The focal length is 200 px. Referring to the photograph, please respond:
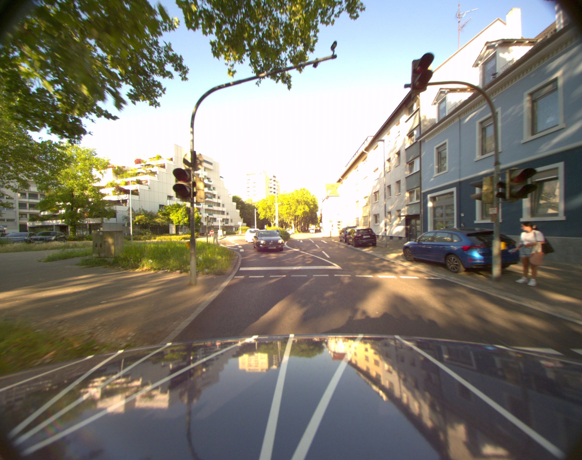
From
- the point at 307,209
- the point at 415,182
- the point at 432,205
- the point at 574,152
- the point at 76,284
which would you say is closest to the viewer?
the point at 76,284

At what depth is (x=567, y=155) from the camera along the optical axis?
285 inches

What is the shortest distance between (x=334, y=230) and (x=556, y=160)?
55.7 metres

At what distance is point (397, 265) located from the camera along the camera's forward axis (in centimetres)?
963

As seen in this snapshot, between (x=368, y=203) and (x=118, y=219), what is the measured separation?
167ft

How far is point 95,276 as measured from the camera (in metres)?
7.13

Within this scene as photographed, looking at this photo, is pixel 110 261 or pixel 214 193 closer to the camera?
pixel 110 261

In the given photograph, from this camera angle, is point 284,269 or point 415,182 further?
point 415,182

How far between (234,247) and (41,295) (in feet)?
41.5

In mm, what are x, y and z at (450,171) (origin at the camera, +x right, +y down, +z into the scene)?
(9833, -3767, 12694)

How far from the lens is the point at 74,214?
35.9 metres

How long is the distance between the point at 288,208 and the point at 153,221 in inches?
1358

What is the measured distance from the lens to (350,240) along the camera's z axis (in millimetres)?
18750

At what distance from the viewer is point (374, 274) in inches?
292

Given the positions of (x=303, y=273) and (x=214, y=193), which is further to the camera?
(x=214, y=193)

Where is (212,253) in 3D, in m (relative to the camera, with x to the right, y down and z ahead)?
(-3.84, 0.99, 9.87)

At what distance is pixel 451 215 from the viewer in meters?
13.0

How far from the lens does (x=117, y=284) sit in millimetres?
6132

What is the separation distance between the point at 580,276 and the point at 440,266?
363cm

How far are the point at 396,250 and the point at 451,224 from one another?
11.9ft

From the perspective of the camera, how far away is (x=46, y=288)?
565 centimetres

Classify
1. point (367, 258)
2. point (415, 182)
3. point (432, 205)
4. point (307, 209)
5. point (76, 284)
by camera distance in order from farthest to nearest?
point (307, 209) → point (415, 182) → point (432, 205) → point (367, 258) → point (76, 284)

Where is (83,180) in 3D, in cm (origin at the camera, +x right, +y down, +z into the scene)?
(-3631, -894, 3550)
